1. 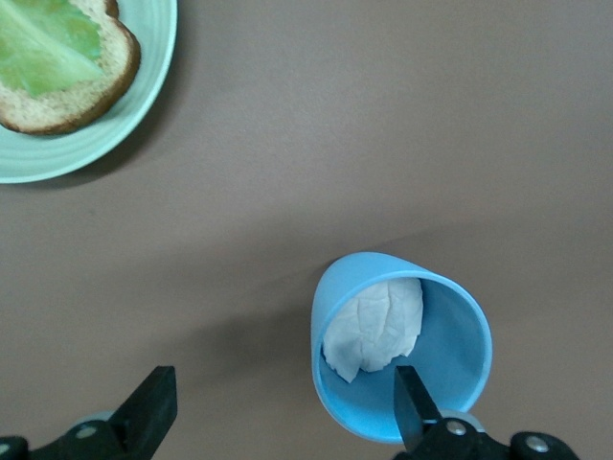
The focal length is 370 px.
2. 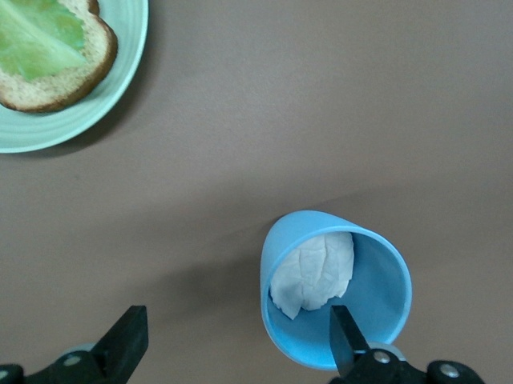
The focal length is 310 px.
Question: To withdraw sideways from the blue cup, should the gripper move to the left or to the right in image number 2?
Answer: Left.

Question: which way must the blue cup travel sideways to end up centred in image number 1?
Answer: Left.

